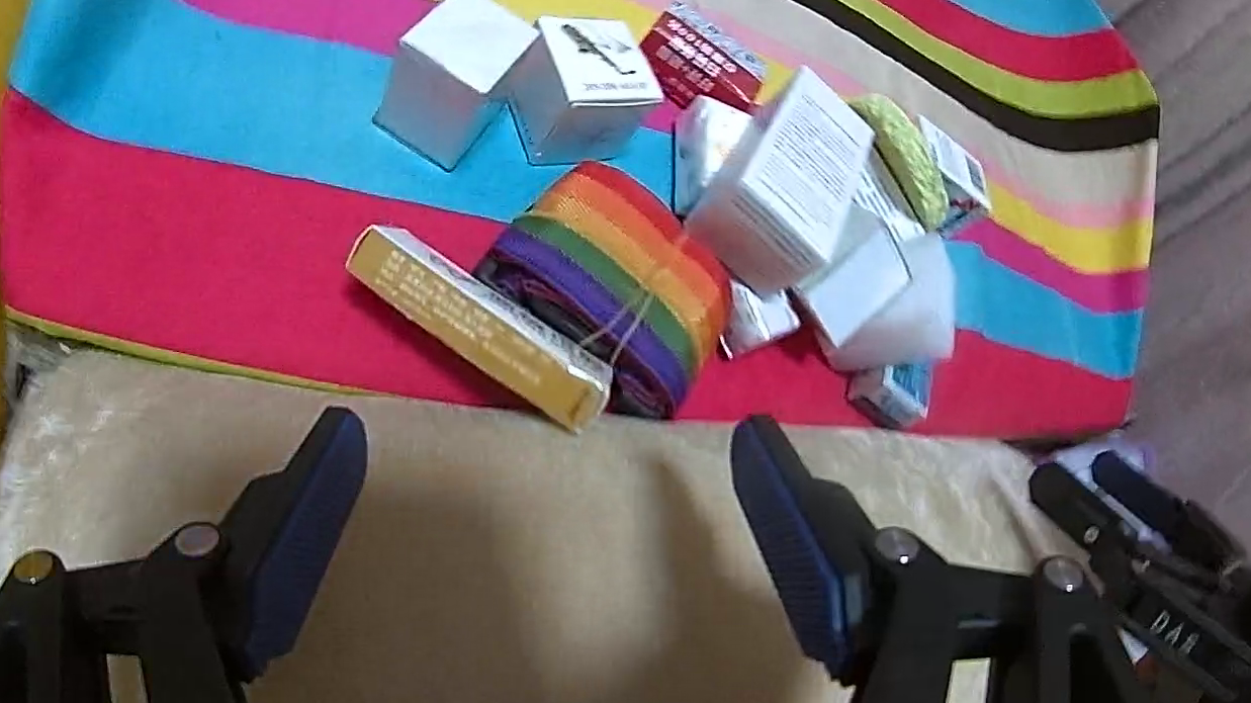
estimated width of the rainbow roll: 2.8 in
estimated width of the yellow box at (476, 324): 0.8 in
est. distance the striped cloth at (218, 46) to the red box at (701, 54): 7.6 in
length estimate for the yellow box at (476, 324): 3.1 in
